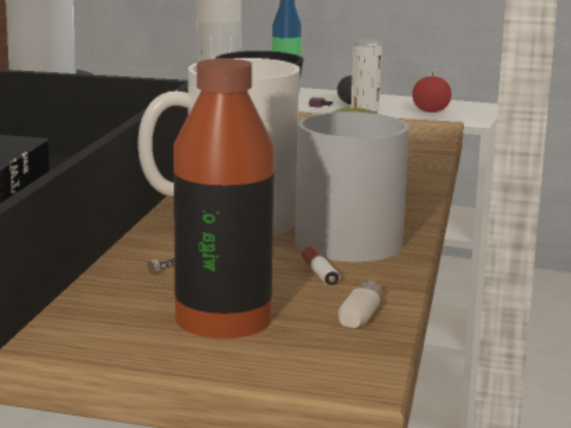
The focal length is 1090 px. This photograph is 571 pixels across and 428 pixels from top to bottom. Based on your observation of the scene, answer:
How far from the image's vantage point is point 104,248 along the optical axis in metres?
0.730

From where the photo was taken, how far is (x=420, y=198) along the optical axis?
34.00 inches

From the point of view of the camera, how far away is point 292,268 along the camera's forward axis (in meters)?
0.714

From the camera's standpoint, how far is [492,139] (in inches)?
81.09

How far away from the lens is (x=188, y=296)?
610mm

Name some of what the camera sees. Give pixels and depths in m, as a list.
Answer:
- plug [360, 305]: 0.631 m
- battery [320, 266]: 0.695 m
- mug [352, 185]: 0.713 m
- bottle [224, 207]: 0.586 m
